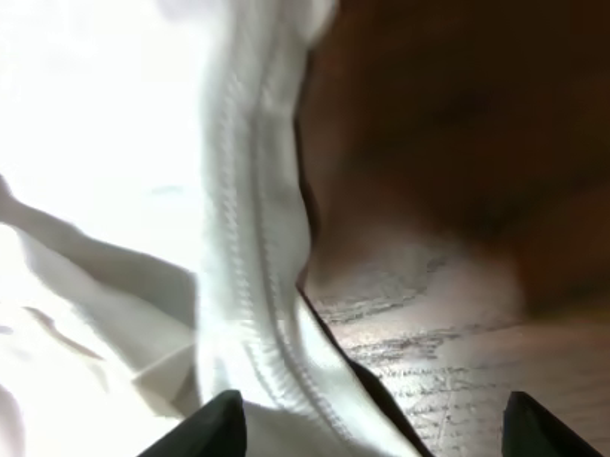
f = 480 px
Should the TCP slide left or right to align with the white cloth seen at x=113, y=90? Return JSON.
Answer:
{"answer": "left"}
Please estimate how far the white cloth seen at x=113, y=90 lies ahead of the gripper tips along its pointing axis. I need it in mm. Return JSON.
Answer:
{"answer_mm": 35}
